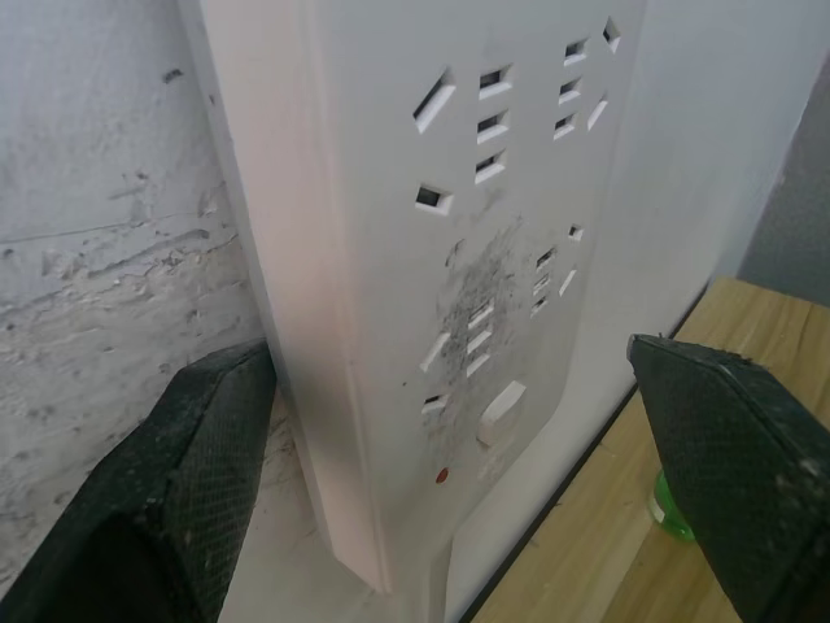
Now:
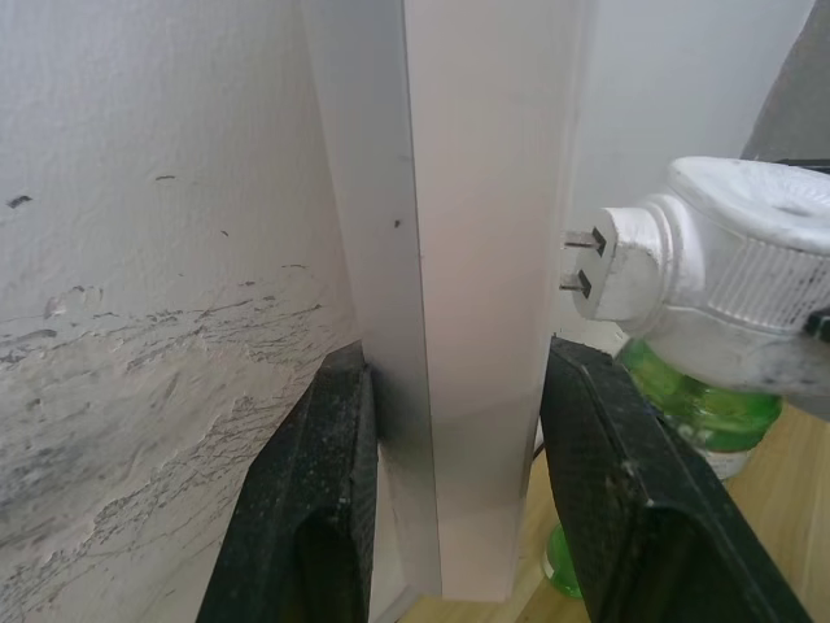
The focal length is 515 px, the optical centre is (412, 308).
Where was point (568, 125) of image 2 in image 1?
moved
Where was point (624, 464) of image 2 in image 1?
on the gripper
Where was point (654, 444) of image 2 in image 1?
on the gripper
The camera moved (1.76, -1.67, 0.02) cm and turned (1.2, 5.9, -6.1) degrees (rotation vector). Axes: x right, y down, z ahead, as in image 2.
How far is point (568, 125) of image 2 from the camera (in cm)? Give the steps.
In image 1: it moved, so can't triangulate
Estimated depth ≈ 6.2 cm
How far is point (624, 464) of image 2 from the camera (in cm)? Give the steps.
In image 1: it moves with the camera, so can't triangulate
Estimated depth ≈ 6.1 cm
